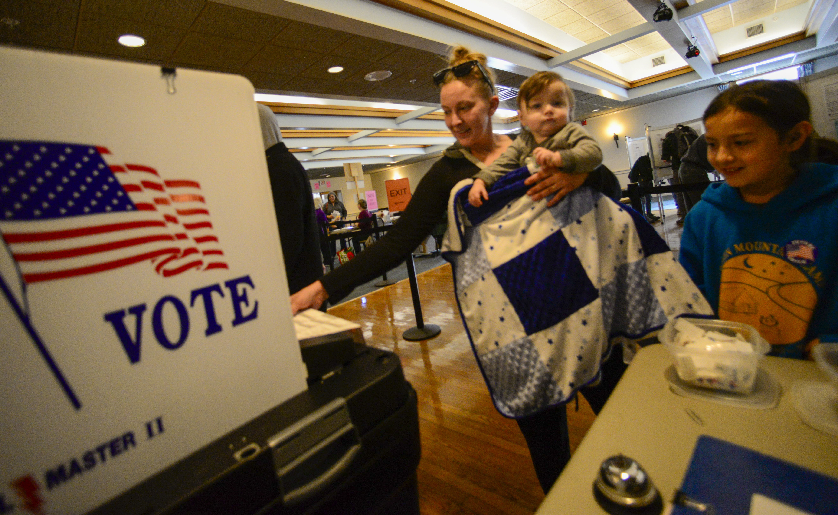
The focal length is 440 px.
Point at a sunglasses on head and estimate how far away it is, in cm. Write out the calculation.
Pixel: (463, 72)
Edge pixels: (433, 74), (487, 73)
Size in the image = √((487 - 433)² + (74 - 73)²) = 54 px
Real size ≈ 13.2 cm
Distance from the camera = focal length · real size / size in the image = 440 · 13.2 / 54 = 107.6 cm
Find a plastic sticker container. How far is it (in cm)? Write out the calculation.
Pixel: (716, 360)
Edge pixels: (658, 338), (758, 364)
Size in the image = √((758 - 658)² + (364 - 338)²) = 103 px
Real size ≈ 17.7 cm
Distance from the camera = focal length · real size / size in the image = 440 · 17.7 / 103 = 75.6 cm
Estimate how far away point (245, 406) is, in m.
0.524
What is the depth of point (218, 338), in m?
0.509
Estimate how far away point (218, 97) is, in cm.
50.9
